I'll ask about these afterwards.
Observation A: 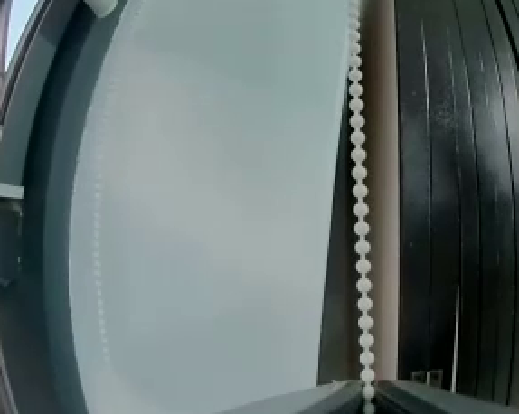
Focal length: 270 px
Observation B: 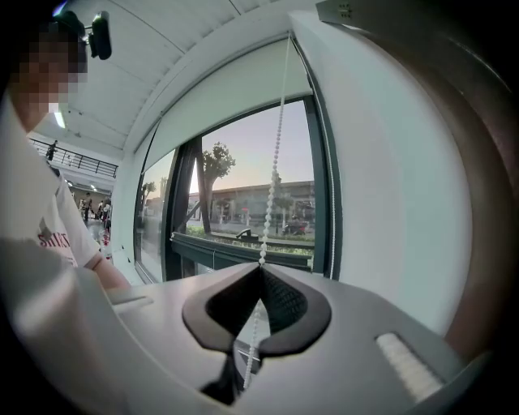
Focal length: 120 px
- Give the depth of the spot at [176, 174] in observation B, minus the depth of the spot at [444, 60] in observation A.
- 17.0 inches
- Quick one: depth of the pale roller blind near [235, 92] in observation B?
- 18.8 inches
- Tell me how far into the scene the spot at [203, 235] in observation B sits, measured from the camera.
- 22.6 inches
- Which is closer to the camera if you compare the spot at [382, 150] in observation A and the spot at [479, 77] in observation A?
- the spot at [382, 150] in observation A
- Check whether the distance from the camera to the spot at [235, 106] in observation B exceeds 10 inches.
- yes
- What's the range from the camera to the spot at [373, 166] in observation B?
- 9.4 inches
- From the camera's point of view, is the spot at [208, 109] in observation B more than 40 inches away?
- no
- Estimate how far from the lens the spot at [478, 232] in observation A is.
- 11.3 inches
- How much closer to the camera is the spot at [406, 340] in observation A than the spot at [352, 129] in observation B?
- 2.1 inches
